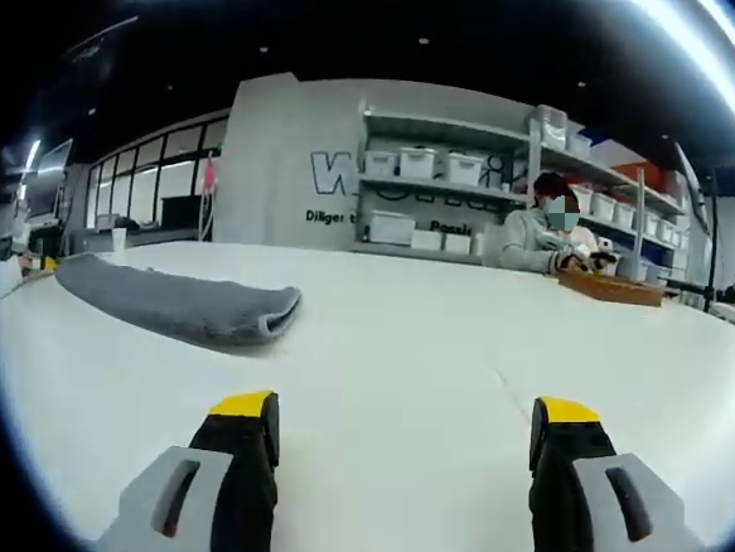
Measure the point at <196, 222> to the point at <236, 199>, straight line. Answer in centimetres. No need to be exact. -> roughly 117 centimetres
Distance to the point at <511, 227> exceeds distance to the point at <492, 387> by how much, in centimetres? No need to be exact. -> Just about 104 centimetres.
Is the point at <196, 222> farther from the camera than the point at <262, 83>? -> Yes
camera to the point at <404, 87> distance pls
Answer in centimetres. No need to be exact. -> The depth is 240 centimetres.
